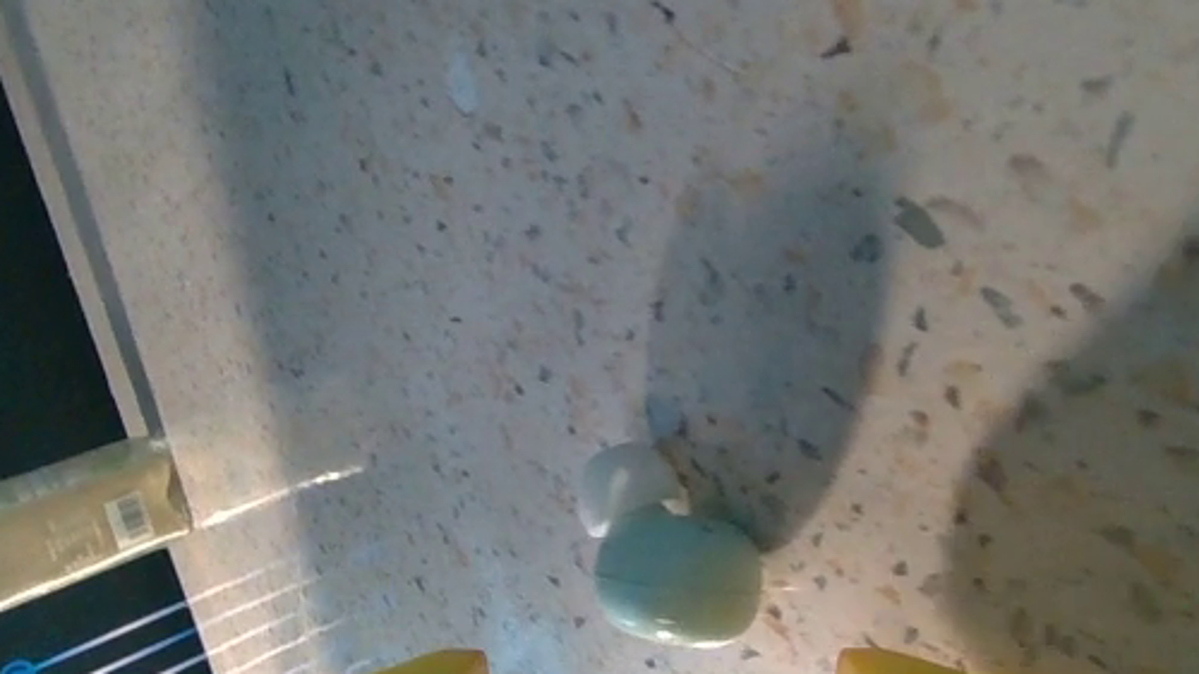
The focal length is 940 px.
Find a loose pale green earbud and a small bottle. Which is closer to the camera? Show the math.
Loose pale green earbud: at (672, 569), depth ~ 9.9 cm
Small bottle: at (37, 528), depth ~ 37.6 cm
Depths: 9.9 < 37.6
Answer: loose pale green earbud
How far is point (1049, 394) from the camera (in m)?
0.072
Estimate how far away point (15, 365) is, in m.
0.531
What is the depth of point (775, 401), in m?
0.096
